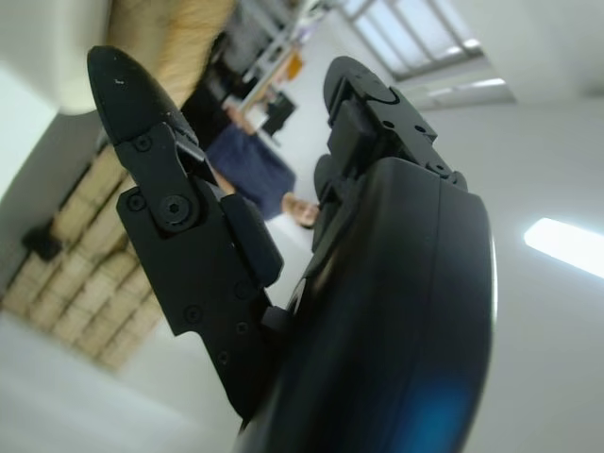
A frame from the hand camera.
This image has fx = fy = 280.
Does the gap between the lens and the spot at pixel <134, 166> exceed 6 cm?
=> yes
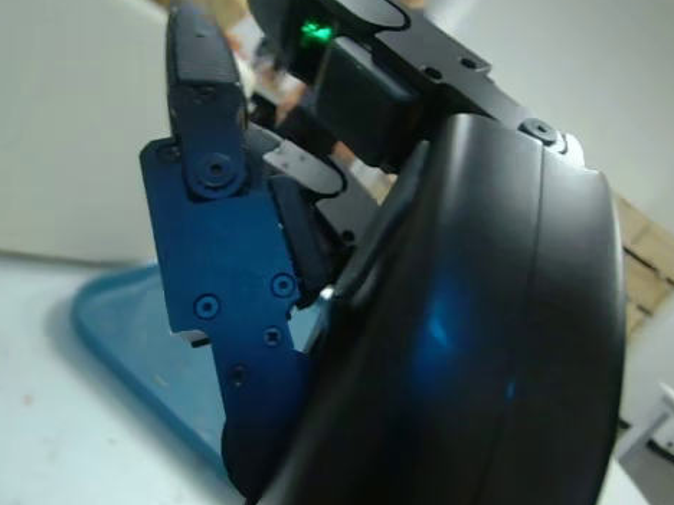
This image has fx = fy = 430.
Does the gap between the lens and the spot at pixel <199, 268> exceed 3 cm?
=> yes
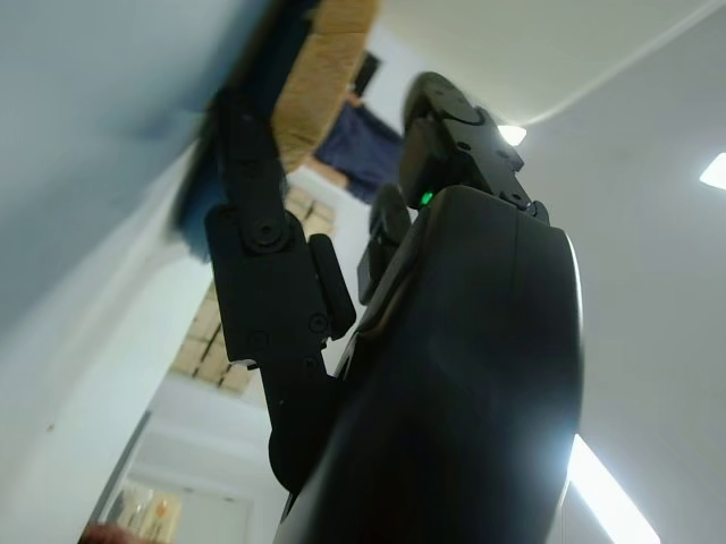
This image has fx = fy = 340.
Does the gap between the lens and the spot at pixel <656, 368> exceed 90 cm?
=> yes
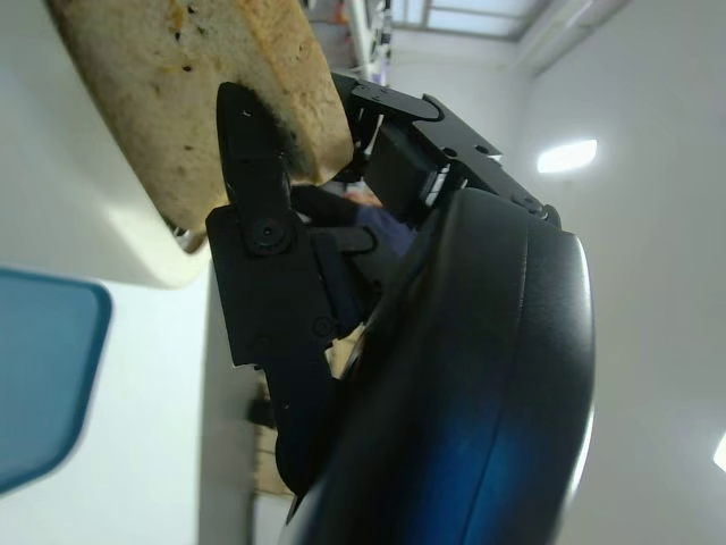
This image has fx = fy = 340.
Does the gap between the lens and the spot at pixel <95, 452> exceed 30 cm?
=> yes
